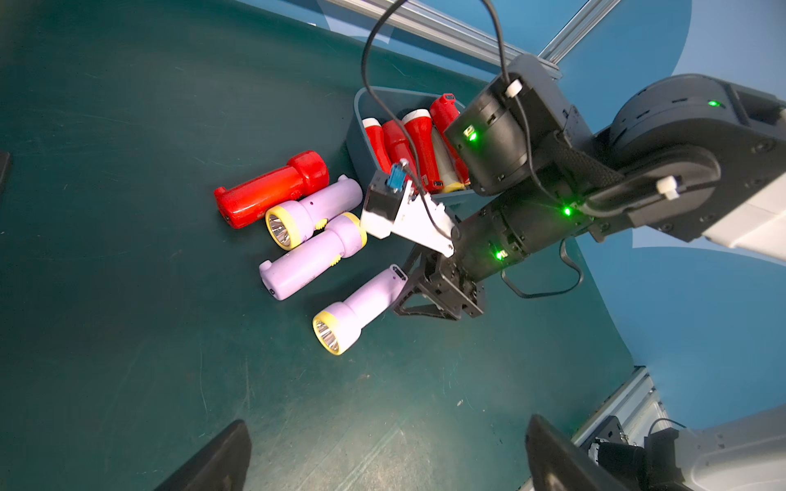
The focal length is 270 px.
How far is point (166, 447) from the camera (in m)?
0.218
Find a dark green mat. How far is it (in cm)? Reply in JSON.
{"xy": [127, 340], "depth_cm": 22.6}
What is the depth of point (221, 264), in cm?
27.5
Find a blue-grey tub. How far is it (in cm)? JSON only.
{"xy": [355, 140], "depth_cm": 36.5}
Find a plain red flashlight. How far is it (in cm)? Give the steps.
Location: (272, 188)
Endpoints: (220, 212), (326, 167)
Size in the image = √((326 − 220)² + (212 − 167)²) = 115 px
Physical size ≈ 12.1 cm
Distance from the camera = focal length × physical size / size in the image = 270 × 12.1 / 115 = 28.4 cm
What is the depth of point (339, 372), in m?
0.297
